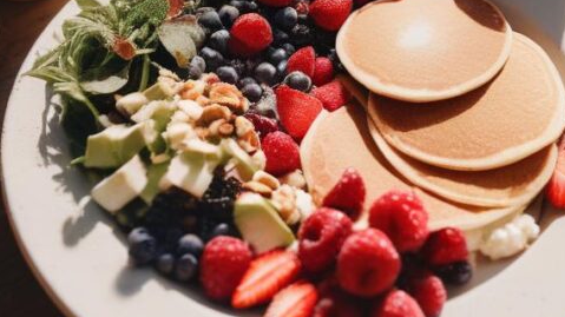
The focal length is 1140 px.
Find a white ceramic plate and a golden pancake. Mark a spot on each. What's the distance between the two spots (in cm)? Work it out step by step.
White ceramic plate: pixel (468, 316), depth ≈ 42.4 cm
Golden pancake: pixel (363, 154), depth ≈ 48.7 cm
Gap across the image ≈ 7.0 cm
Depth gap = 48.7 - 42.4 = 6.3 cm
Total distance = sqrt(gap across the image^2 + depth gap^2) = sqrt(7.0^2 + 6.3^2) = 9.4 cm
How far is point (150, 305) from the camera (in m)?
0.42
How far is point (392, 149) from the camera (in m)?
0.49
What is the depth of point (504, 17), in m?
0.54
